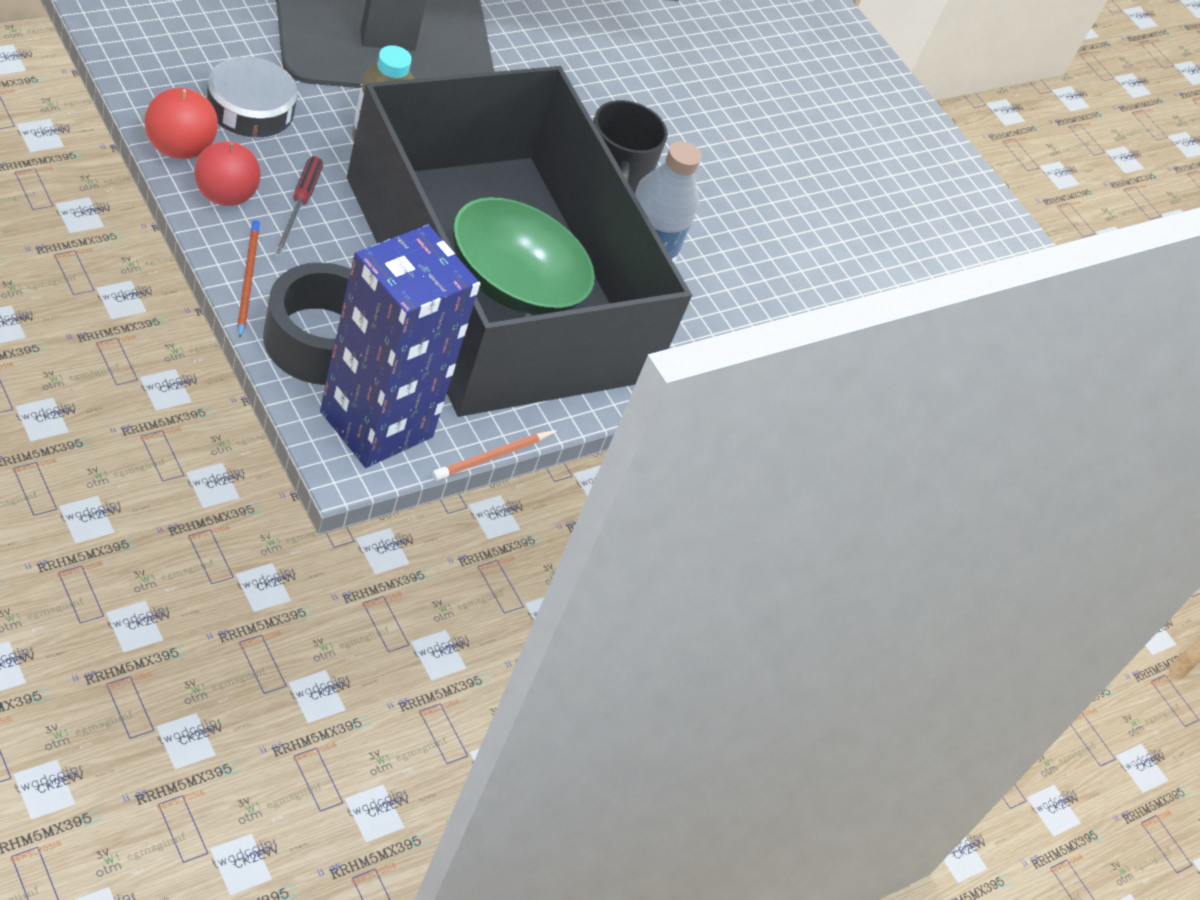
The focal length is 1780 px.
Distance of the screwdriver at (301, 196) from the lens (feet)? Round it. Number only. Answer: 5
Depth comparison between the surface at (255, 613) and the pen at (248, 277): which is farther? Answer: surface at (255, 613)
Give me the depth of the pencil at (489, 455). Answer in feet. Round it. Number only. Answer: 5
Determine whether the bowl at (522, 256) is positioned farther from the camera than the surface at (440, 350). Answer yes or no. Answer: yes
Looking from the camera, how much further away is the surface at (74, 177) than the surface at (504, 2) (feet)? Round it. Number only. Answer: 3
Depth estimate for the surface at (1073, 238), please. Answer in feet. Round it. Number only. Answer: 11
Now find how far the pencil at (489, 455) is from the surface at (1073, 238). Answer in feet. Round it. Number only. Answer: 7
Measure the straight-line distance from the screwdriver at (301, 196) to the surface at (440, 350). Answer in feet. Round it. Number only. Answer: 1
